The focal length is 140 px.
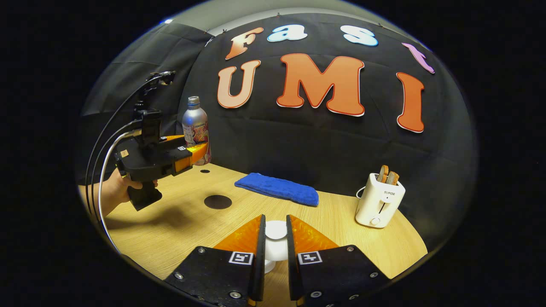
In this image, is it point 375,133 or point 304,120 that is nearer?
point 375,133

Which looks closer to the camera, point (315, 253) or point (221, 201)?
point (315, 253)

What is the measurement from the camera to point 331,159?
508 mm

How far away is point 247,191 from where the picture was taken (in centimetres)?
52.5

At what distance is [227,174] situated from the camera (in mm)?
676

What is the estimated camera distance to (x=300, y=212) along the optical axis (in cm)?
39.9

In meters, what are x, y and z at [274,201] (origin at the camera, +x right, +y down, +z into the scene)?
(0.000, 0.182, 0.463)

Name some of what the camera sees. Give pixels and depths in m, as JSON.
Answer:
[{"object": "white teacup lid", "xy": [276, 230], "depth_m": 0.113}, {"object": "wooden table", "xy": [179, 230], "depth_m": 0.222}, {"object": "white toaster", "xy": [379, 200], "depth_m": 0.265}, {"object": "folded blue cloth", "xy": [277, 189], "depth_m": 0.520}, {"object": "coaster", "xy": [217, 201], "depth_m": 0.405}]

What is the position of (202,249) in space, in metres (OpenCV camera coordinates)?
(-0.048, 0.070, 0.061)

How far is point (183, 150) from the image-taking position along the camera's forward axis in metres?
0.217

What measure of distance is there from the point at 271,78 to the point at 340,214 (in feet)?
2.236

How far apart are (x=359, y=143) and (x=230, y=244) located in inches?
20.40

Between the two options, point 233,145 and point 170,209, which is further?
point 233,145

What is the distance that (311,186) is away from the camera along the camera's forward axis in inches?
22.47

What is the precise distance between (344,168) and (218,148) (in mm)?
680

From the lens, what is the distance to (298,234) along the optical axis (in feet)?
0.330

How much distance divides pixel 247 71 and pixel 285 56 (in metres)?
0.217

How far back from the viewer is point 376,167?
0.422m
